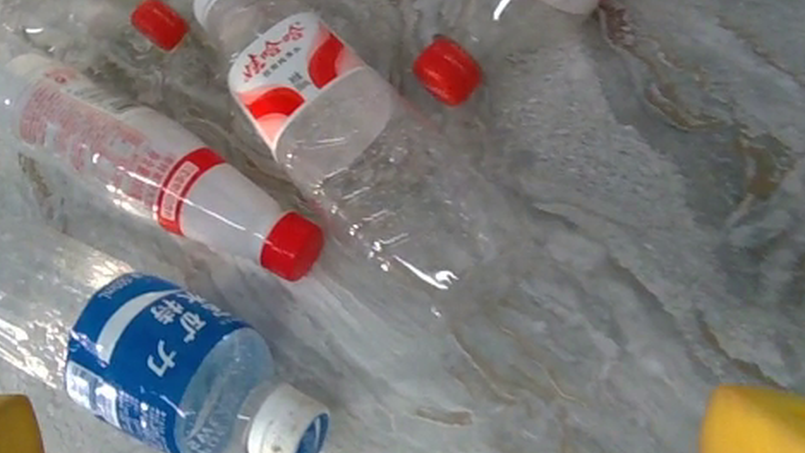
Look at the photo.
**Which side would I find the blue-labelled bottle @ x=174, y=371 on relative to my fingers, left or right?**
Left

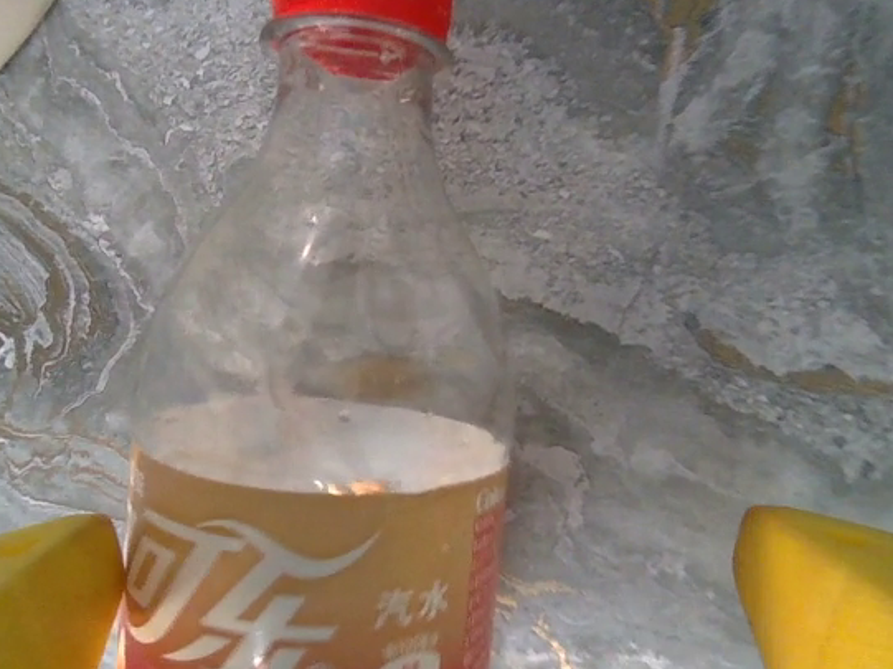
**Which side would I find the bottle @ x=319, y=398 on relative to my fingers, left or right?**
Left

